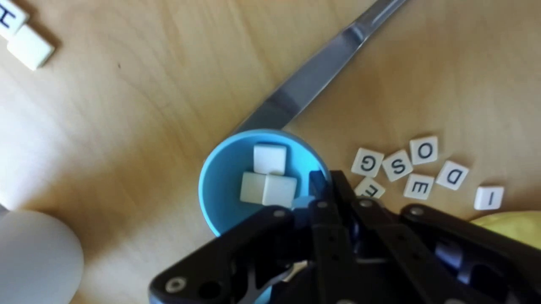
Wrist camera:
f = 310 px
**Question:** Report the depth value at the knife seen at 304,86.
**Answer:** The camera is 20.2 centimeters from the knife seen at 304,86.

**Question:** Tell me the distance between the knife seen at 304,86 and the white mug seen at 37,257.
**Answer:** ~19.4 centimeters

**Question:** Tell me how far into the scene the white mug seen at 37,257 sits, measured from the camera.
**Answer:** The camera is 18.6 centimeters from the white mug seen at 37,257.

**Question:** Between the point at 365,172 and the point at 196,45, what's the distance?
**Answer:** They're about 14.4 centimeters apart.

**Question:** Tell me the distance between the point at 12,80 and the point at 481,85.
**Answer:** It comes to 30.8 centimeters.

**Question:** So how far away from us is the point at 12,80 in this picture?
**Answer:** About 19.5 centimeters.

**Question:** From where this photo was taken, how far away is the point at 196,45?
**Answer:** Roughly 19.5 centimeters.

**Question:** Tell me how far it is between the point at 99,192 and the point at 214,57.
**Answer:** I get 12.5 centimeters.

